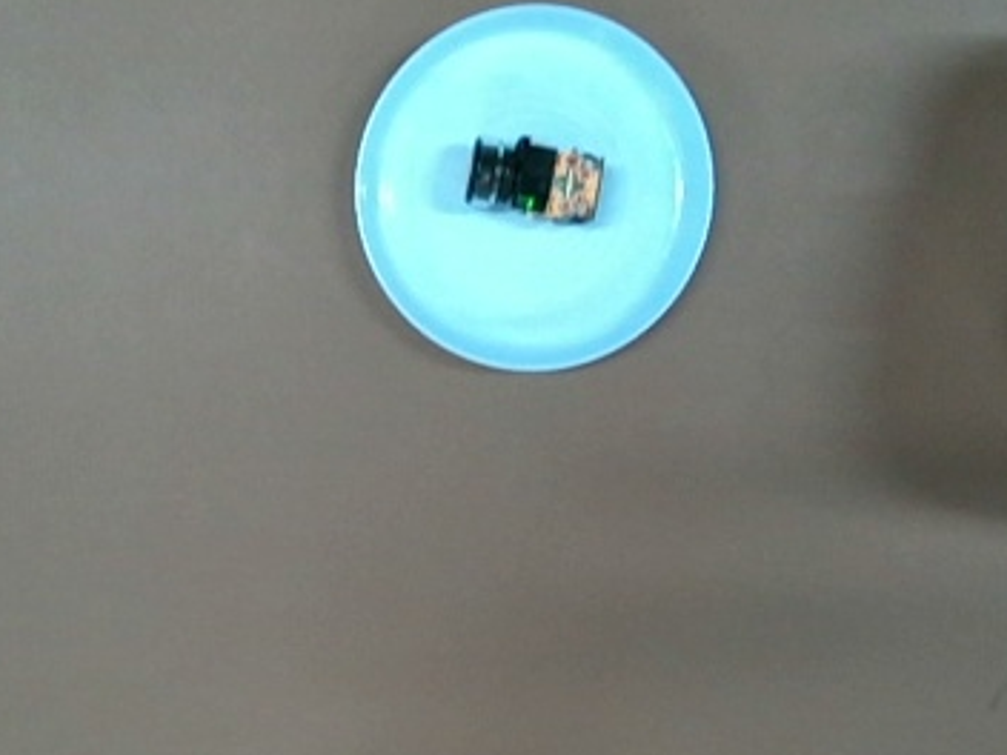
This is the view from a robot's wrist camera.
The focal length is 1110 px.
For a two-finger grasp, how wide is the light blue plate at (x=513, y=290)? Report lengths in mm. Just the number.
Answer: 187
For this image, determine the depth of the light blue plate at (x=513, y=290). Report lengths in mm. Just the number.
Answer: 597
